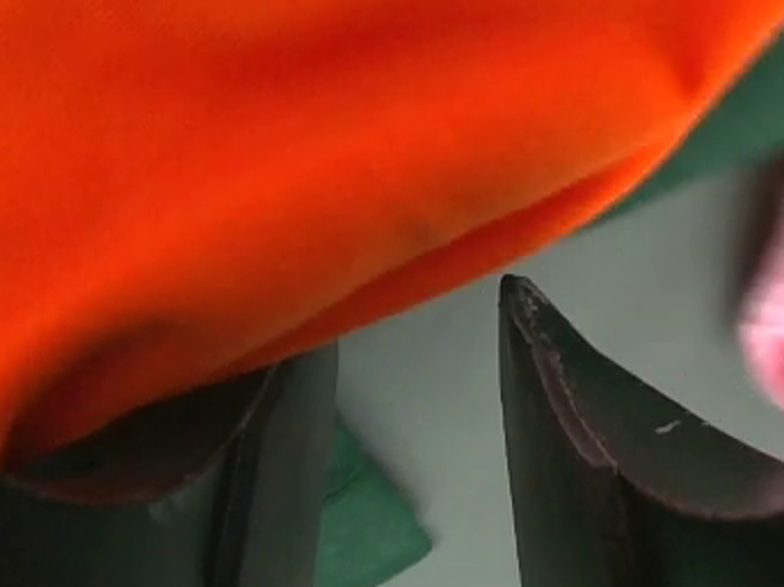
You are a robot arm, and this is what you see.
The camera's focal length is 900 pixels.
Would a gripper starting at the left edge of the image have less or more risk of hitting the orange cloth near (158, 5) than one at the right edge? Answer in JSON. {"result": "more"}
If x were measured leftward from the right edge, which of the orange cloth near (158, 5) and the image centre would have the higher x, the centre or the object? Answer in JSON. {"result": "the object"}
